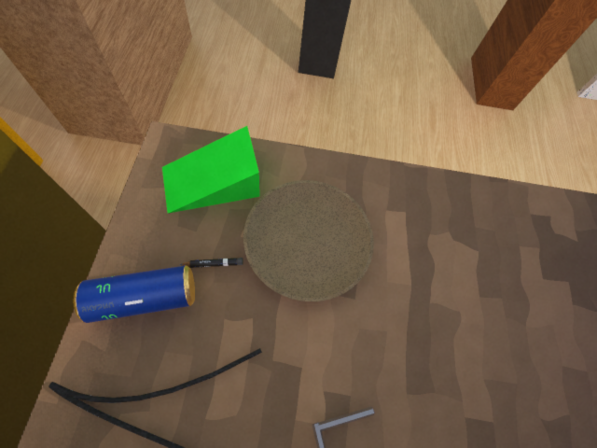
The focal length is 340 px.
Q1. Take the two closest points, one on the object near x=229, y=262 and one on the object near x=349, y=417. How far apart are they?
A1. ~22.2 cm

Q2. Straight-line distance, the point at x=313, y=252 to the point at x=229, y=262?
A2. ~12.5 cm

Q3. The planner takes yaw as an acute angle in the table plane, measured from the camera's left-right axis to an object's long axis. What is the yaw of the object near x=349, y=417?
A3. ~14 deg

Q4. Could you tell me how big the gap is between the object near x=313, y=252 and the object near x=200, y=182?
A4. ~0.8 cm

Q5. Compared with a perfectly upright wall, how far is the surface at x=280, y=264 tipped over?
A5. ~89 deg

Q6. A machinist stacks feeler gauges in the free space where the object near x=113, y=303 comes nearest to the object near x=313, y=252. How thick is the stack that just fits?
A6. ~7.6 cm

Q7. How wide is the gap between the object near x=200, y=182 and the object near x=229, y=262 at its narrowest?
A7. ~8.5 cm

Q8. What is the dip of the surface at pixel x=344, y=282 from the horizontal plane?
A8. ~28 deg

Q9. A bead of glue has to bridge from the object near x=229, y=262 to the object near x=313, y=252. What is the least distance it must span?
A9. ~0.8 cm

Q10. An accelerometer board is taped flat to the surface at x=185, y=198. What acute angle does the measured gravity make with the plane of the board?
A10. ~64 deg

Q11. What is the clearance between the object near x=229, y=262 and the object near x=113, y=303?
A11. ~1.1 cm

